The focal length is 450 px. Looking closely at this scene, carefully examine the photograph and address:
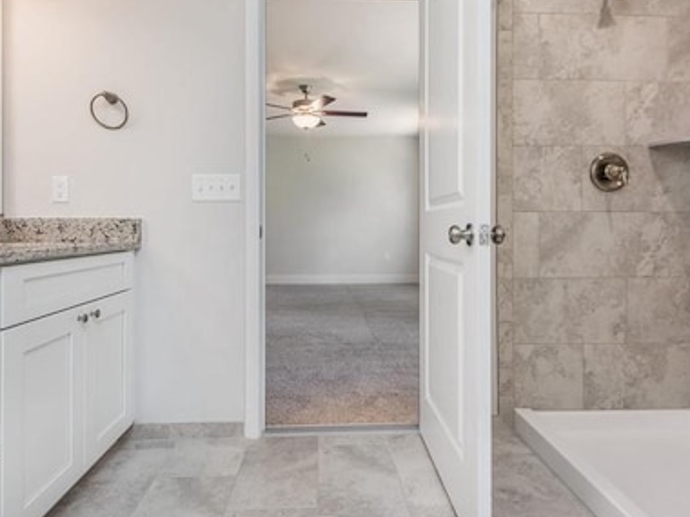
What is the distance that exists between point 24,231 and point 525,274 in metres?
2.18

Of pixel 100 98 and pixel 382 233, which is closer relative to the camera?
pixel 100 98

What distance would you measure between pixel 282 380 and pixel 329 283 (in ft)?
15.8

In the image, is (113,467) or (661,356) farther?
(661,356)

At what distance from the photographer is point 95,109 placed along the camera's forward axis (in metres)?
1.85

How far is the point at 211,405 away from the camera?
1963 mm

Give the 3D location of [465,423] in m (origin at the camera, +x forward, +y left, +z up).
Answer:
(1.30, -0.34, -0.47)

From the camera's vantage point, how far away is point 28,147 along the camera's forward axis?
185 centimetres

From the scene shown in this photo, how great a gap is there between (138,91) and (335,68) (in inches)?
113

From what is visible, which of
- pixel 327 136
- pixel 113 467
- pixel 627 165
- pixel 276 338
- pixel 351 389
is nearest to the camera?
pixel 113 467

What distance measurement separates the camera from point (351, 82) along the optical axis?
4824 mm

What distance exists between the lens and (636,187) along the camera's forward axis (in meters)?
2.01

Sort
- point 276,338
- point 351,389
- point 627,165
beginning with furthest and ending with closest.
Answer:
point 276,338
point 351,389
point 627,165

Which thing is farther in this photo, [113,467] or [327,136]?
[327,136]

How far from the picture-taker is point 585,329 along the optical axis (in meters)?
2.06

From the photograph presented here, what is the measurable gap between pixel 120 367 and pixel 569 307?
193cm

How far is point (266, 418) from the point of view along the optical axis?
2099 mm

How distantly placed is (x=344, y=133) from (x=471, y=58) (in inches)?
246

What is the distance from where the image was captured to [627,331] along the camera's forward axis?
2060 millimetres

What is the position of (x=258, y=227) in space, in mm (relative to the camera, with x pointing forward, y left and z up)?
(1892, 370, 136)

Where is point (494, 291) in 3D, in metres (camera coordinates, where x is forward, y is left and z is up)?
(2.02, -0.67, -0.14)

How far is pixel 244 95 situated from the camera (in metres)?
1.88

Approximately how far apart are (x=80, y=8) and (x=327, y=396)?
7.02ft
